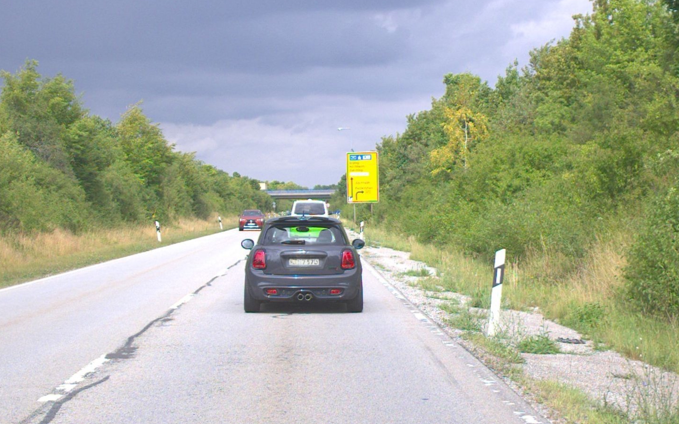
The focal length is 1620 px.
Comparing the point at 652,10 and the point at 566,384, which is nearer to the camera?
the point at 566,384

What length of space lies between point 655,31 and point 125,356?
33.1 metres

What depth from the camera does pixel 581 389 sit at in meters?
13.5

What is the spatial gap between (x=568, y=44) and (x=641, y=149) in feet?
63.5

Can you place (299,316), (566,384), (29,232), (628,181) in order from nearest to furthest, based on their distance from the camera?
(566,384)
(299,316)
(628,181)
(29,232)

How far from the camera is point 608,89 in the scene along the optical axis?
47218mm

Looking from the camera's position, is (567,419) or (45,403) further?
(45,403)

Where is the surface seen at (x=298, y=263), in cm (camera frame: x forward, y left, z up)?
(2188, 55, -70)

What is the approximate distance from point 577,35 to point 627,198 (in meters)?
23.6

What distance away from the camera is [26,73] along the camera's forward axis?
74.6 meters

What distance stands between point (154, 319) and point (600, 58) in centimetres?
2967

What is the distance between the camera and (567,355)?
1786 centimetres

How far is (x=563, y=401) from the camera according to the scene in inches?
501

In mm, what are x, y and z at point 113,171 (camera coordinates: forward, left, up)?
(79419, 11096, 1978)

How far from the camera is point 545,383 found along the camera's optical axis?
14026 mm

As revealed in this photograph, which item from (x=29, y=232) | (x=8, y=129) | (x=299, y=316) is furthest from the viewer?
(x=8, y=129)

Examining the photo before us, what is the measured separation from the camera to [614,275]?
1134 inches

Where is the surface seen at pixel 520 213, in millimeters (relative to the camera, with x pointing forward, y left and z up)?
(37933, -4248, -27)

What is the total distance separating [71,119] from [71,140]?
1.08 metres

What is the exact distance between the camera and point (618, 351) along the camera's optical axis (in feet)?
63.4

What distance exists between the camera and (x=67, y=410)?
1222 cm

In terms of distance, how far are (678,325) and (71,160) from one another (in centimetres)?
5476
